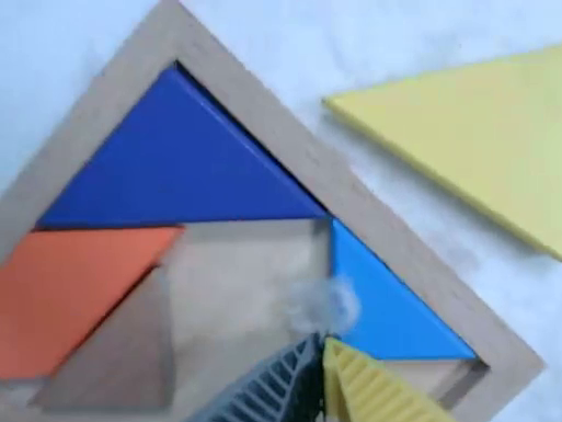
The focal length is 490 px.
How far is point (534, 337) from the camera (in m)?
0.128
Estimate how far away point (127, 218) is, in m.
0.113
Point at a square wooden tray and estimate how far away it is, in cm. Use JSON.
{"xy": [264, 110], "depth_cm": 10.9}
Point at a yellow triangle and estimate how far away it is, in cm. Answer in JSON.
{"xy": [526, 144], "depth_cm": 11.3}
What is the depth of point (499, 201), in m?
0.114
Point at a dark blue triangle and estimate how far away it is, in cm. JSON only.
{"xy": [181, 159], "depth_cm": 11.1}
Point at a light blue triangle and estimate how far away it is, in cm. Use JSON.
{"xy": [383, 301], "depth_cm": 11.7}
